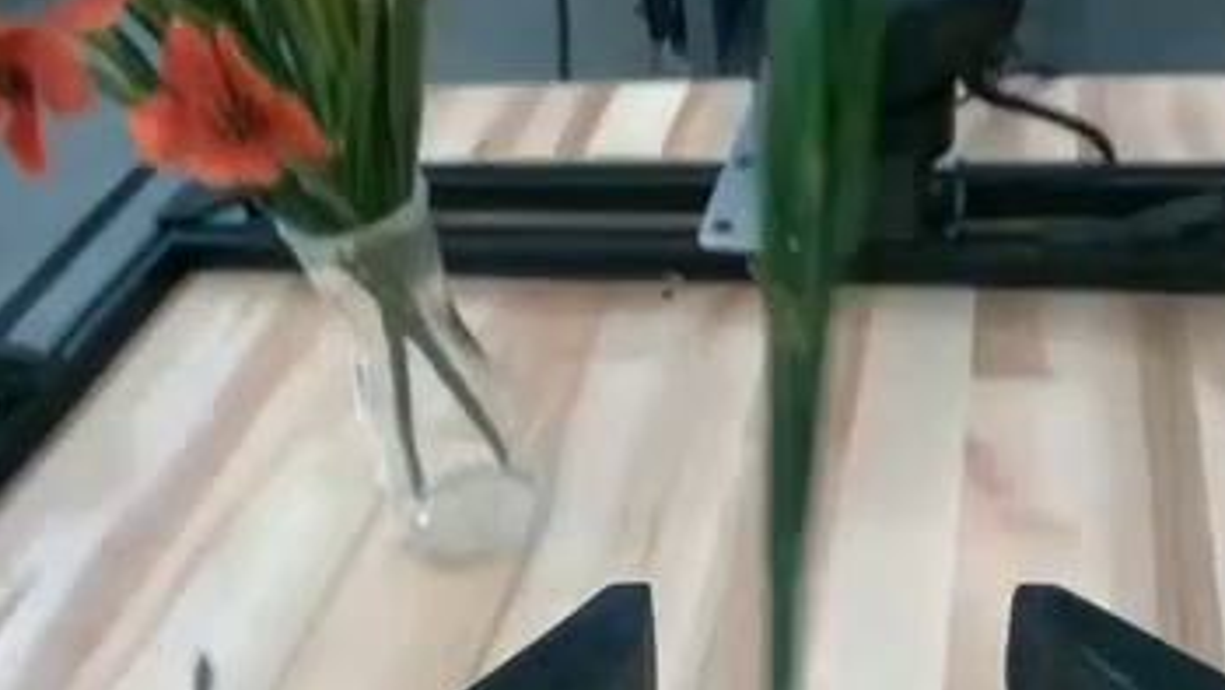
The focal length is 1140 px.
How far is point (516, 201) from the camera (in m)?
0.588
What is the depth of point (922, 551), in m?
0.407
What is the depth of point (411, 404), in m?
0.389
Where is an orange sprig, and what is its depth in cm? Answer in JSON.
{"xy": [222, 131], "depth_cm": 21.9}
